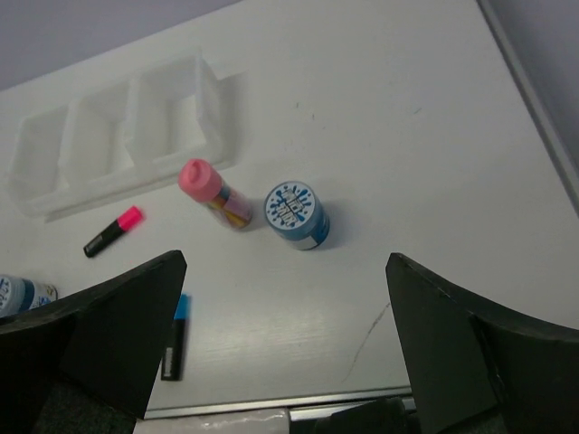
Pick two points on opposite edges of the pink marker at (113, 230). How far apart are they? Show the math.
Physical size ≈ 10.9 cm
Edge pixels: (85, 254), (140, 210)
Size in pixels = √((140 - 85)² + (254 - 210)²) = 70 px
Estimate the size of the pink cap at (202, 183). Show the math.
Physical size ≈ 4.7 cm
Edge pixels: (184, 165), (215, 196)
Size in pixels = √((215 - 184)² + (196 - 165)²) = 44 px
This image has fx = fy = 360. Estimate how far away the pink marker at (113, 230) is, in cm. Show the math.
Depth = focal length · physical size / size in pixels = 360 · 10.9 / 70 = 56.1 cm
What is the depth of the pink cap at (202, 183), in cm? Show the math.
Depth = focal length · physical size / size in pixels = 360 · 4.7 / 44 = 38.5 cm
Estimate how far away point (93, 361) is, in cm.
8.5
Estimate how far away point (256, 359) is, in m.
0.416
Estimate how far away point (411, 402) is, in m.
0.339
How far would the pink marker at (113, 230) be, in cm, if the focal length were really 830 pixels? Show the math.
Depth = focal length · physical size / size in pixels = 830 · 10.9 / 70 = 129.2 cm
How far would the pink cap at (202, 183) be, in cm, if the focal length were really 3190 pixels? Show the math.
Depth = focal length · physical size / size in pixels = 3190 · 4.7 / 44 = 340.8 cm
